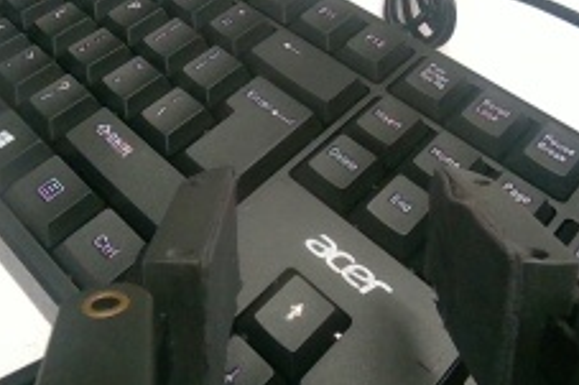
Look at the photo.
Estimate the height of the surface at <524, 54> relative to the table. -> 0.0 cm
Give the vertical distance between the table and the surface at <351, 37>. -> 2.1 cm
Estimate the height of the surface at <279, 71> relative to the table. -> 2.3 cm
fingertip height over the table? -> 4.0 cm
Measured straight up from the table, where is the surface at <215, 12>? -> 2.0 cm
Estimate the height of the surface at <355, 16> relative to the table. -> 2.3 cm
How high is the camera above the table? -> 13.4 cm
